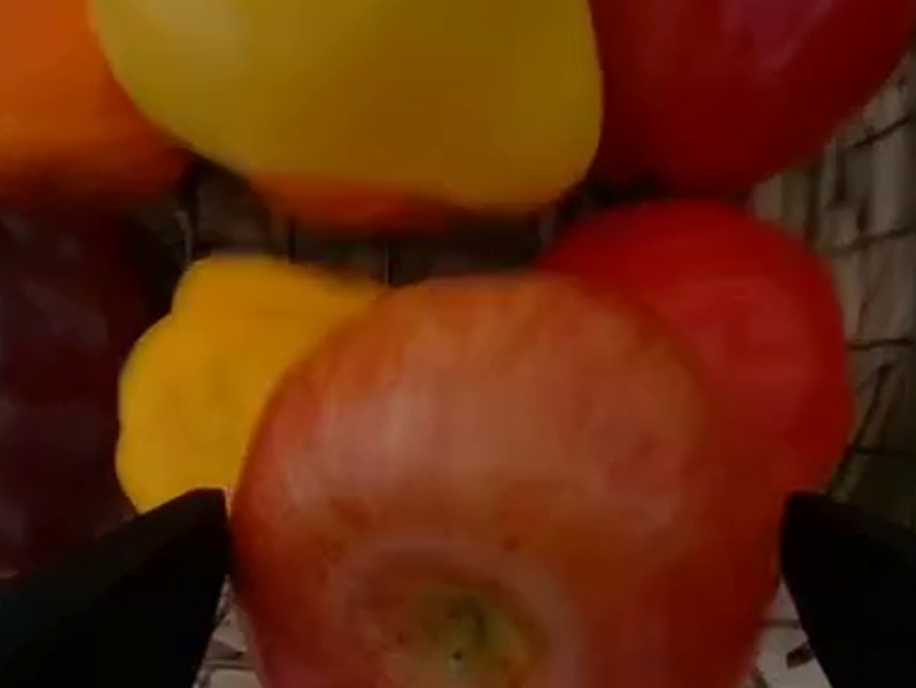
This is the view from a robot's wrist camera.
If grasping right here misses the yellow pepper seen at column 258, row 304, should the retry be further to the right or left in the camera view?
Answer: left
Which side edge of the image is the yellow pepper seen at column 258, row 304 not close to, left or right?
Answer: right
